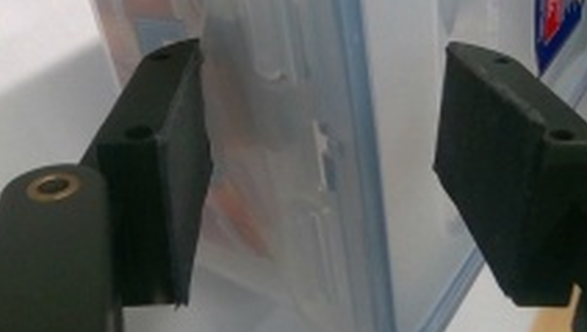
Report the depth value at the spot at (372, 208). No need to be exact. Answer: ~111 mm
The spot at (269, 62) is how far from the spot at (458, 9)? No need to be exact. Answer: ~56 mm
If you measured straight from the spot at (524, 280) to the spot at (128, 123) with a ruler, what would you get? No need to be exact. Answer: ~61 mm
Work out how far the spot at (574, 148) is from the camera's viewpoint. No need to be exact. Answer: ~77 mm
